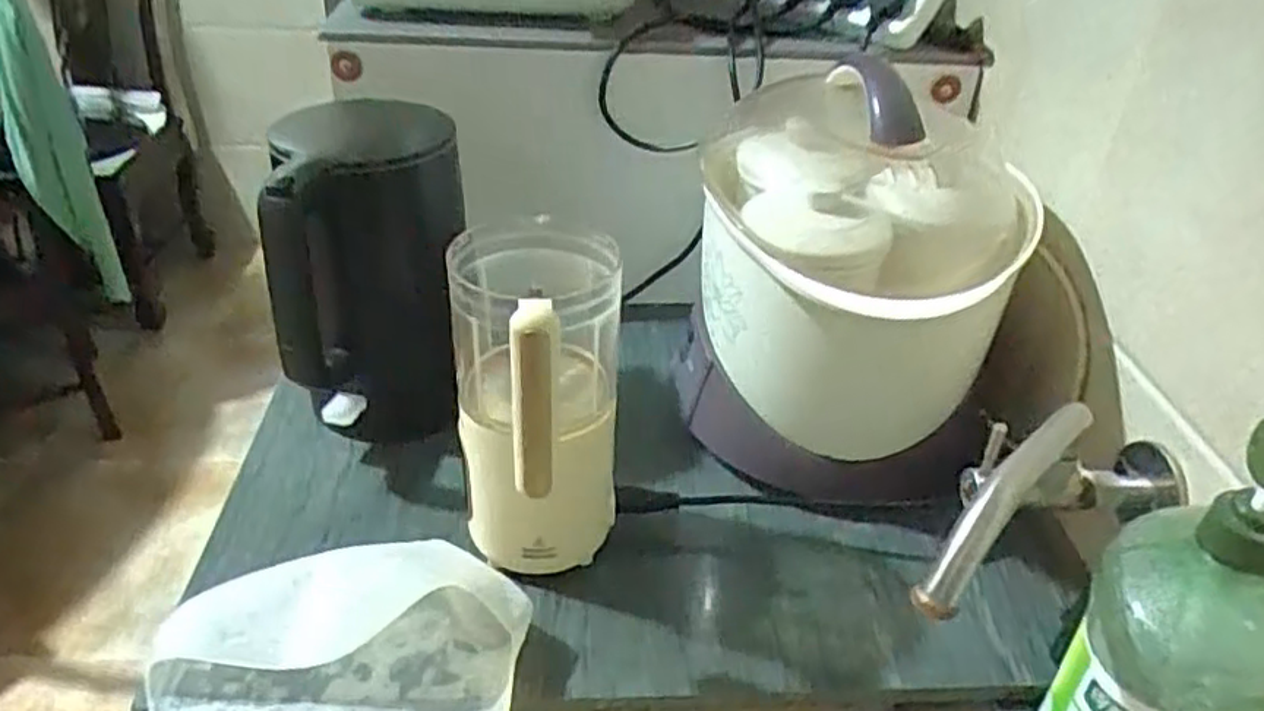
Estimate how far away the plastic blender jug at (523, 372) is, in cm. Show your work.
Edges: (532, 217), (532, 574)
Actual span ≈ 23.3 cm
Apparent span = 574 - 217 = 357 px
Focal length ≈ 890 px
Depth = focal length · actual span / apparent span = 890 · 23.3 / 357 = 58.1 cm
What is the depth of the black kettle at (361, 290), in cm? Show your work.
Edges: (364, 98), (364, 442)
Actual span ≈ 27.7 cm
Apparent span = 442 - 98 = 344 px
Depth = focal length · actual span / apparent span = 890 · 27.7 / 344 = 71.7 cm
